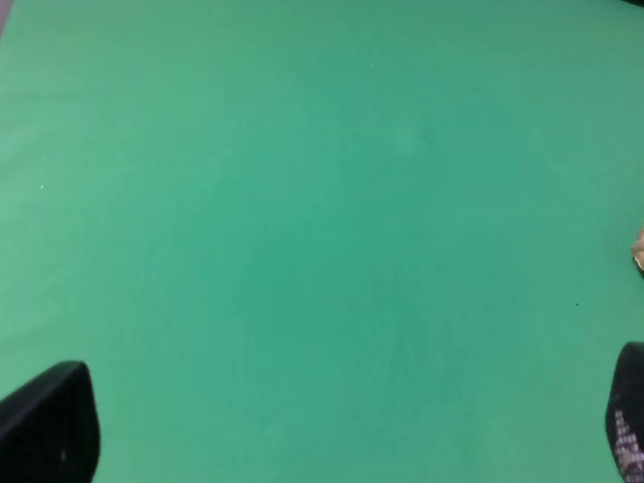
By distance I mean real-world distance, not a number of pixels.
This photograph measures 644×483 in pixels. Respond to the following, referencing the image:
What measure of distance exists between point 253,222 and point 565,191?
21.3cm

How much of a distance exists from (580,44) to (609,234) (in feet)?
0.602

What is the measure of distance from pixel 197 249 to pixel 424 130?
188 millimetres

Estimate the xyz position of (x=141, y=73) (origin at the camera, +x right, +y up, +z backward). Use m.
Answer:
(-0.145, 0.135, -0.504)

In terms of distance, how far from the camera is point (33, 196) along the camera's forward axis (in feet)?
1.441

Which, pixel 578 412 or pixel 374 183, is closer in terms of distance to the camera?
pixel 578 412

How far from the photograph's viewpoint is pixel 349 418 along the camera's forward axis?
34.9 centimetres

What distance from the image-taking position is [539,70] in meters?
0.491

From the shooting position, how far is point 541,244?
0.405 meters

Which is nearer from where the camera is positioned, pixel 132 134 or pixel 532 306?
pixel 532 306

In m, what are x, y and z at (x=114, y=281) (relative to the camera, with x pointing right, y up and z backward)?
(-0.133, -0.026, -0.400)

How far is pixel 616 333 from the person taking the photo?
0.371 m

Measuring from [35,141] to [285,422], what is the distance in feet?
0.938

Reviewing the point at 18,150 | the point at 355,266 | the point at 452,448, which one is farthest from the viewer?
the point at 18,150

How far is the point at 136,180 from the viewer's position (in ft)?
1.458

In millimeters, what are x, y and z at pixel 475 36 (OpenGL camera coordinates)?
(126, 169, -515)

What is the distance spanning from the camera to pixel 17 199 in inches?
17.26

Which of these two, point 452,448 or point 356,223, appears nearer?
point 452,448

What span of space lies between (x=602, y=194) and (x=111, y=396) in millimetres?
339

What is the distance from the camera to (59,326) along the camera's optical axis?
385 mm

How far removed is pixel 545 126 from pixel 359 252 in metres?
0.174

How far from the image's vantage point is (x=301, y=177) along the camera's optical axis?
17.39 inches

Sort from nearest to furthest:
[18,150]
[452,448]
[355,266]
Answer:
1. [452,448]
2. [355,266]
3. [18,150]
